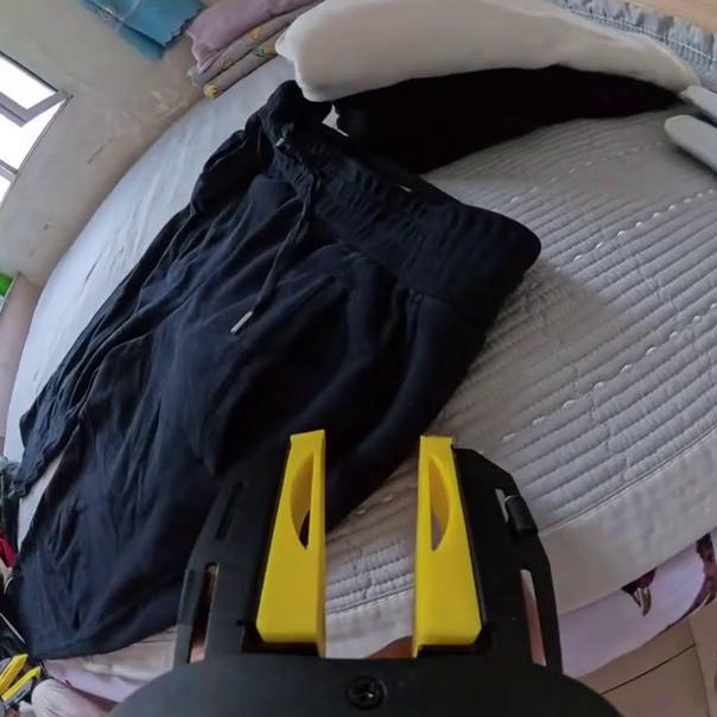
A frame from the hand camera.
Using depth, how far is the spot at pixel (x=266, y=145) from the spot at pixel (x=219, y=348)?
Just about 27.3 centimeters.

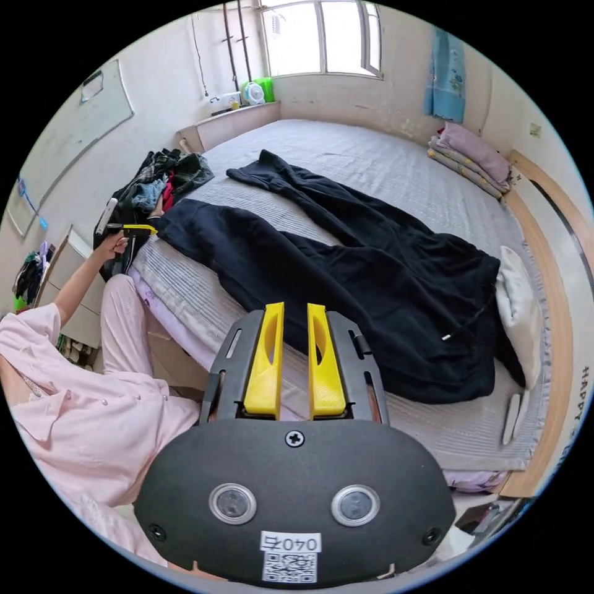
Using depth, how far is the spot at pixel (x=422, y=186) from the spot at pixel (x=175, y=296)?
Just about 112.4 centimeters.

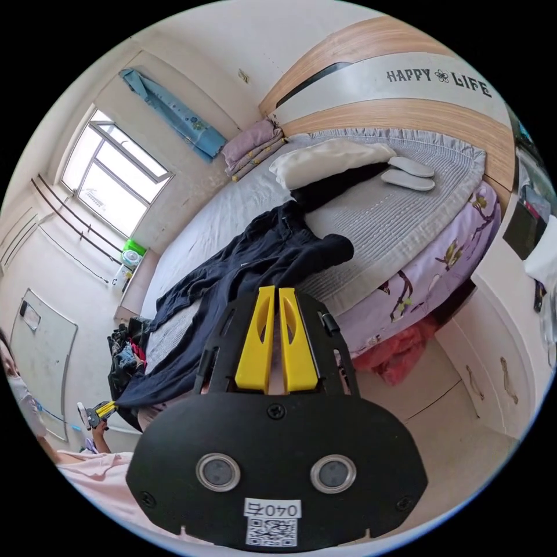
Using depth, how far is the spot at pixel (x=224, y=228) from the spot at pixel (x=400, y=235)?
Just about 89.8 centimeters.

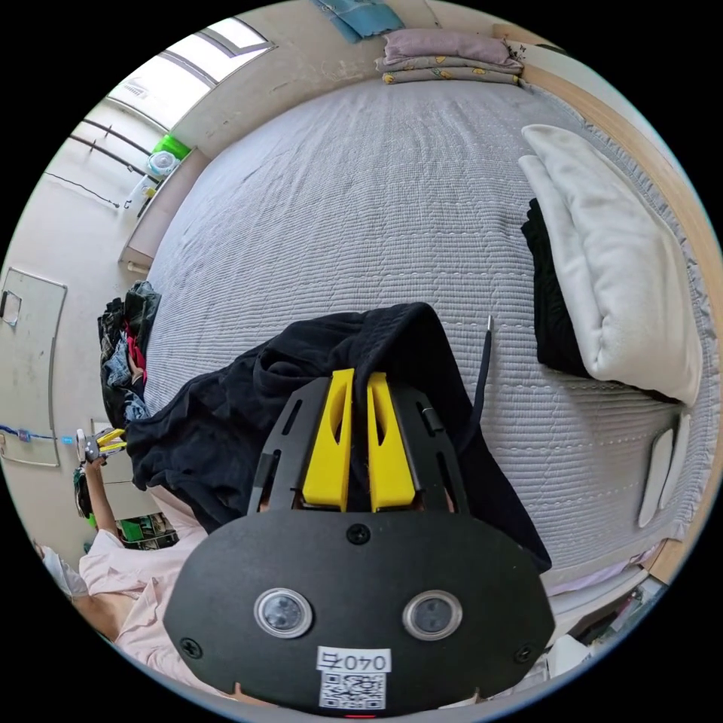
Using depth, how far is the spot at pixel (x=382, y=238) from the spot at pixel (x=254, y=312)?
Just about 26.8 centimeters.

